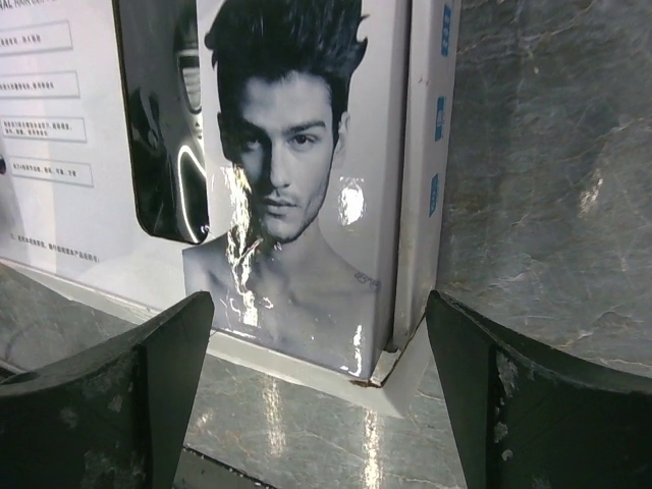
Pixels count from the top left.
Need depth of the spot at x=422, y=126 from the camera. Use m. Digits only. 0.124
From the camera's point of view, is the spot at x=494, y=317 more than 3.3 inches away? Yes.
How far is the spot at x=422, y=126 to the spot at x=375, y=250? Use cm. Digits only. 4.1
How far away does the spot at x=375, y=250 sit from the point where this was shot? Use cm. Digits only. 12.9
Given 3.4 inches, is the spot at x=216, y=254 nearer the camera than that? No.
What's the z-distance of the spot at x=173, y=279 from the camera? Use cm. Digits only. 17.9
